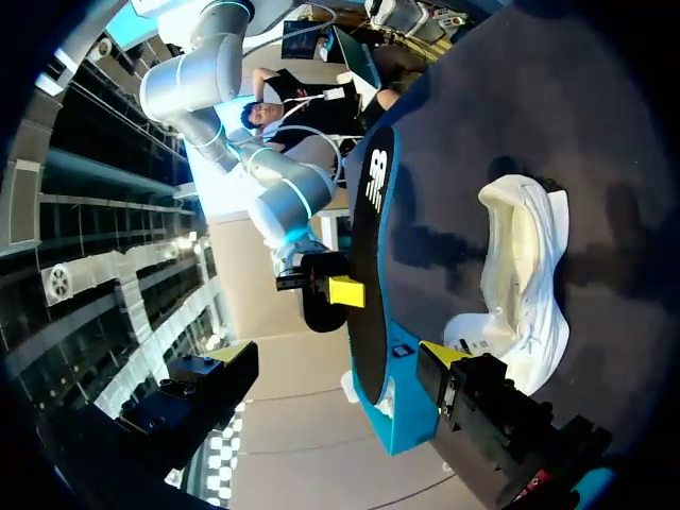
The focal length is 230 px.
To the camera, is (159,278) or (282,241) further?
(159,278)

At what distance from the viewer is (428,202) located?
452 mm

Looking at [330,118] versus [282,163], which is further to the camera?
[330,118]

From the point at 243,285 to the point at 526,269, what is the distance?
98.43 inches

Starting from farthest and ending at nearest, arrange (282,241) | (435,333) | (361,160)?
(361,160) > (435,333) > (282,241)

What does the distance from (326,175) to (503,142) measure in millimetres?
338

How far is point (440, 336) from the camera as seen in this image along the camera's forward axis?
0.457m

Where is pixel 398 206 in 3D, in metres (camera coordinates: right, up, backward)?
(0.165, 0.145, -0.583)

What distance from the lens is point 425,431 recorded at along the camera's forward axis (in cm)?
44.3

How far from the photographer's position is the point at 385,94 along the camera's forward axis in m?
0.851

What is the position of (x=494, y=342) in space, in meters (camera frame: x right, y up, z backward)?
(0.173, -0.091, -0.192)

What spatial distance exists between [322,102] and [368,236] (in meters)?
1.391

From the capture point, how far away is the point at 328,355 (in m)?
2.511

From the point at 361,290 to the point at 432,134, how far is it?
0.383 m

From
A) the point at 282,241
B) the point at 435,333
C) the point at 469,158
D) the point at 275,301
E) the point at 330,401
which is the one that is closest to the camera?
the point at 469,158

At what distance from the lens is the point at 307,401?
2.083 meters

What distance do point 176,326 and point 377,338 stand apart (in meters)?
6.520

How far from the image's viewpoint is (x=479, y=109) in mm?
247

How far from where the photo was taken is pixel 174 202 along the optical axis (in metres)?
5.194

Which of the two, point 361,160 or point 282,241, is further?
point 361,160

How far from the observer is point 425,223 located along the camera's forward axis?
47.6 cm

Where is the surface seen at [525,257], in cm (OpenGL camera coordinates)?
(22.9, 0.3, -20.4)

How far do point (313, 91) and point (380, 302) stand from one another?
151.9cm
